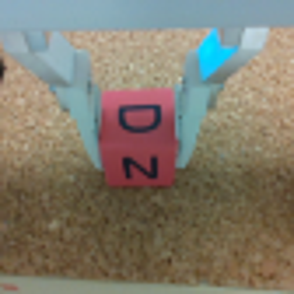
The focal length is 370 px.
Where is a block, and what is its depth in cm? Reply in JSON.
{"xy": [138, 141], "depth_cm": 16.4}
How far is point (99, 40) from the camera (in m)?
0.254
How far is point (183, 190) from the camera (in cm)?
18.6
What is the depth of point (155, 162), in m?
0.175
